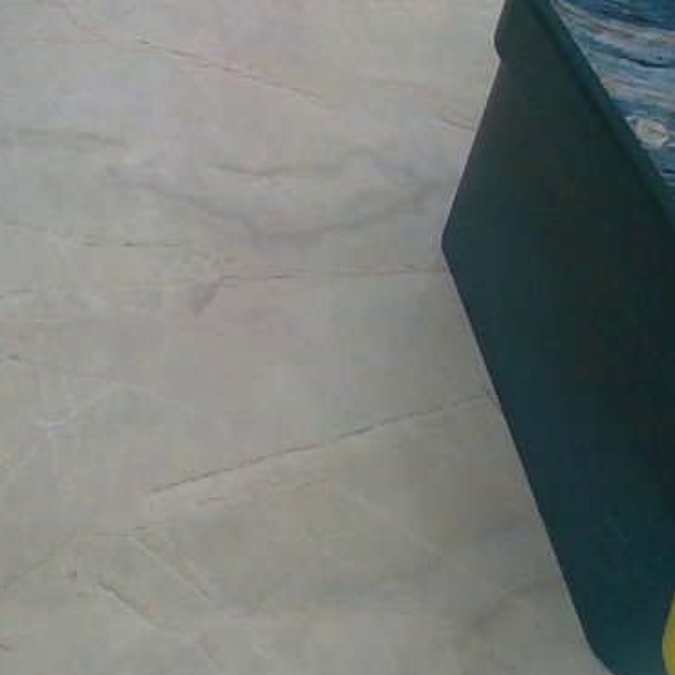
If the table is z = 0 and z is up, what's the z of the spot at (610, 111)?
~0.074 metres
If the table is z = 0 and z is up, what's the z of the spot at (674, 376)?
~0.060 metres
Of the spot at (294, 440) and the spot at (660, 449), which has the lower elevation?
The spot at (294, 440)
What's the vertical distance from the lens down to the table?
~0.141 metres
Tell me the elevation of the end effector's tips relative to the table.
~0.045 metres
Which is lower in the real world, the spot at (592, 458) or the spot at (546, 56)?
The spot at (592, 458)
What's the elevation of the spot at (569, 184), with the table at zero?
~0.059 metres
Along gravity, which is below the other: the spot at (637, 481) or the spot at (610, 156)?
The spot at (637, 481)
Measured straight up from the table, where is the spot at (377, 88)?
~0.000 metres
